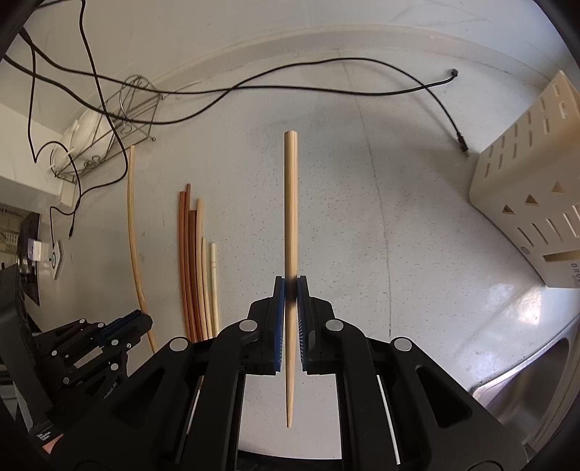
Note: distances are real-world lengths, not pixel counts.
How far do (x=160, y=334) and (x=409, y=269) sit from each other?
30.0cm

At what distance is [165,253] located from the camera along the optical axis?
24.3 cm

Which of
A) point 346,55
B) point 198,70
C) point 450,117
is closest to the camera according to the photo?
point 450,117

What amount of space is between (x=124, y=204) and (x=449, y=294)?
0.437 meters

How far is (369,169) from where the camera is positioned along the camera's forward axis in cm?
20.7

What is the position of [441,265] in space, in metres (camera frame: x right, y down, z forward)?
(0.150, 0.035, 0.178)

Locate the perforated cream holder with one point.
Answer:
(525, 188)

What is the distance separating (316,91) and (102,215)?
15.38 inches

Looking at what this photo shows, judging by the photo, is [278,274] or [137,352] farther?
[137,352]

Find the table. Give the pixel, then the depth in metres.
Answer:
[417,224], 0.190 metres

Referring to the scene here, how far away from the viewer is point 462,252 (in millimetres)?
174

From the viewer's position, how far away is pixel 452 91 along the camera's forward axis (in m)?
0.195

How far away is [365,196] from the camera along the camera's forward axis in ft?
0.670

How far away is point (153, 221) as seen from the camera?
255 millimetres

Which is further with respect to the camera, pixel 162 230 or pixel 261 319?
pixel 162 230

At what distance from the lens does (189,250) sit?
233 millimetres

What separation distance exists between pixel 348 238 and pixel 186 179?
20.2 cm

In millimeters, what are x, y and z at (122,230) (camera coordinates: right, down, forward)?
(-250, 2, 269)

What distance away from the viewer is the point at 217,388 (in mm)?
48
